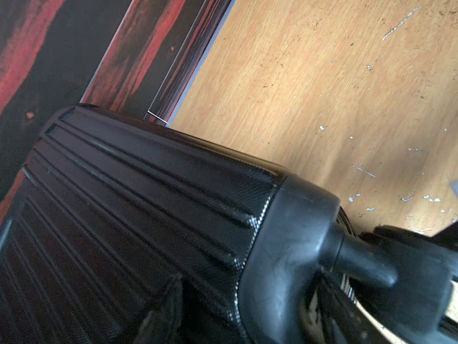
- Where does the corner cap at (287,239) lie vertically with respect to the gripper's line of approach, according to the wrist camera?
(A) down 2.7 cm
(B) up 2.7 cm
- B
